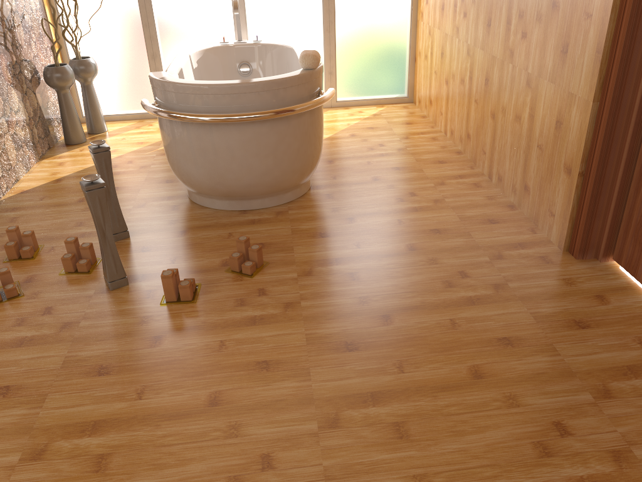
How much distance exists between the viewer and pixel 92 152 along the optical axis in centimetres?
245

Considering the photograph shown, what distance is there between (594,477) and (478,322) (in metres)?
0.67

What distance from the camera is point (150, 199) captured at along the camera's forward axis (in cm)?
308

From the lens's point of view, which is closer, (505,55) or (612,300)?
(612,300)

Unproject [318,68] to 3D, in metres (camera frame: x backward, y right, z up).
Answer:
(-2.69, -0.01, 0.83)

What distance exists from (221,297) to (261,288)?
6.6 inches

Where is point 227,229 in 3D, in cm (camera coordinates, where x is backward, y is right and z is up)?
(-273, -46, 6)

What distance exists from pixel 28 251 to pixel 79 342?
2.56ft

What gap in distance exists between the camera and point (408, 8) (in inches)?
172

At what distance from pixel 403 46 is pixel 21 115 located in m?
2.86

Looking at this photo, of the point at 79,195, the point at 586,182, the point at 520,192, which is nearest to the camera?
the point at 586,182

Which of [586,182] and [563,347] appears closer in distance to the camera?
[563,347]

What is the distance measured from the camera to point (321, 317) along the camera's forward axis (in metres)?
2.07

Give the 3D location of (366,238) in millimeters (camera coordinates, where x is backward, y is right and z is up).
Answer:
(-2608, 213, 13)

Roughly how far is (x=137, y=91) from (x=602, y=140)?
355 centimetres

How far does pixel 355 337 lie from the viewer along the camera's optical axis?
1.96 meters

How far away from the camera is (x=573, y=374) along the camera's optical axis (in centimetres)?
176

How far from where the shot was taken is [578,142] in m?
2.24

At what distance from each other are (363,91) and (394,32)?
0.52 m

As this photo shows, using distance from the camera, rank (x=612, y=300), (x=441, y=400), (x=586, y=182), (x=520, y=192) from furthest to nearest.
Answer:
(x=520, y=192) > (x=586, y=182) > (x=612, y=300) > (x=441, y=400)

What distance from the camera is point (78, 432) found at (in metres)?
1.62

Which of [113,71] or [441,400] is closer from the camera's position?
[441,400]

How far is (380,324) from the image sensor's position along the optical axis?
2.03 meters
